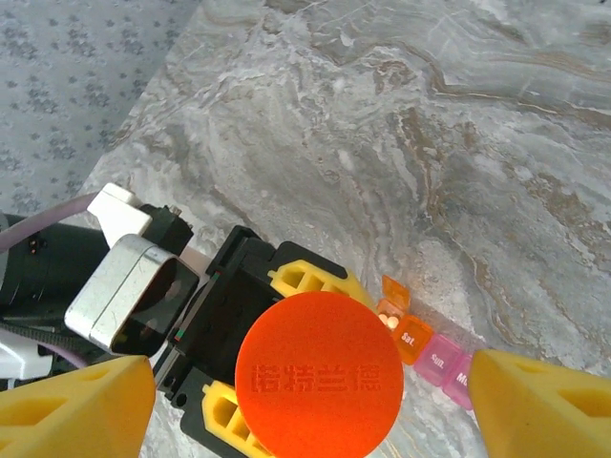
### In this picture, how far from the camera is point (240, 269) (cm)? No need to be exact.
I'd estimate 20 cm.

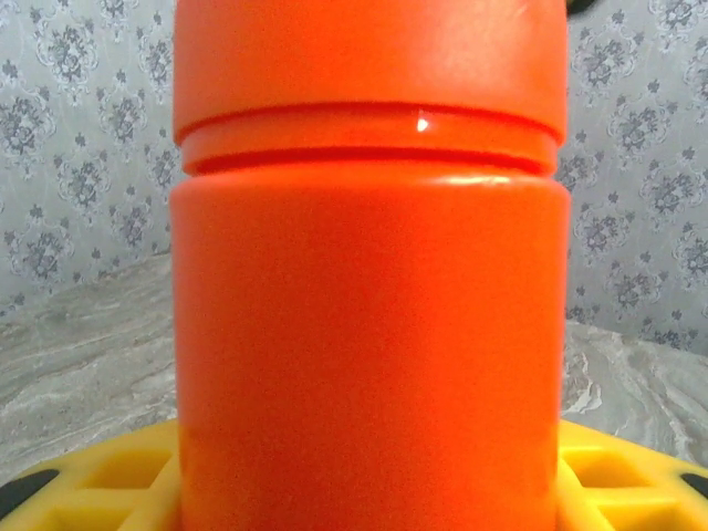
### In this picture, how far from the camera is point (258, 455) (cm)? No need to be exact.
I'd estimate 5 cm.

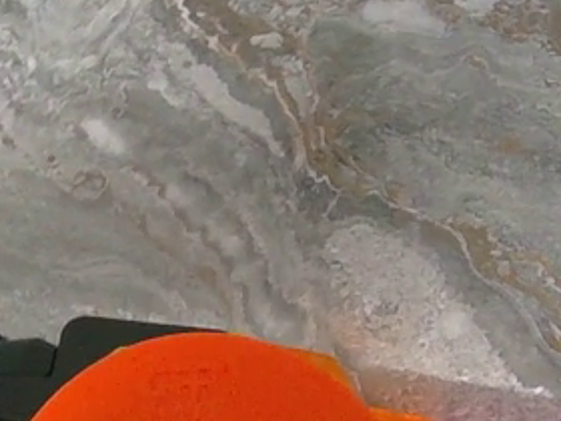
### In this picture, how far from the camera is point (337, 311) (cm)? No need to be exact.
I'd estimate 34 cm.

